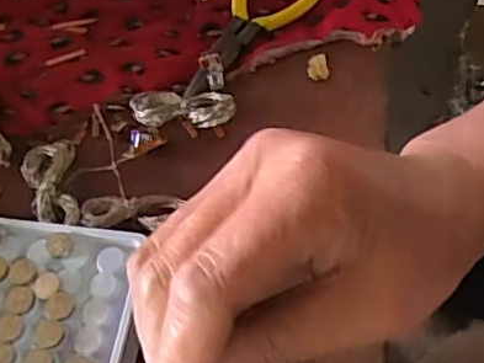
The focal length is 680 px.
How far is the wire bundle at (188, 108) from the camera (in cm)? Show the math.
Endpoints: (130, 110), (235, 110)
Actual size: about 5.5 cm
Size in pixels = 235 - 130 = 105 px
Depth = focal length * actual size / size in pixels = 680 * 5.5 / 105 = 35.6 cm
